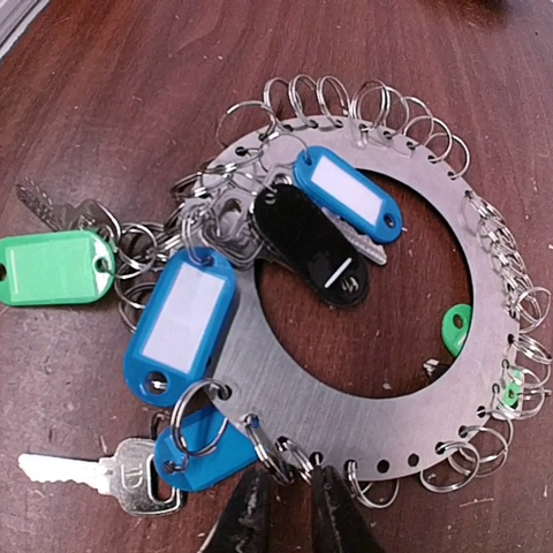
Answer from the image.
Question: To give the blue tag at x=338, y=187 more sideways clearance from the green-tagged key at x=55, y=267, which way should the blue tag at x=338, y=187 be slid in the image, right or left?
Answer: Right

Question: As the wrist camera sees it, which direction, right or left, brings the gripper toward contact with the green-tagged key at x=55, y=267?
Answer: Left

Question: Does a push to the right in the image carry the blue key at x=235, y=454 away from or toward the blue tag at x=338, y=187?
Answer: Toward

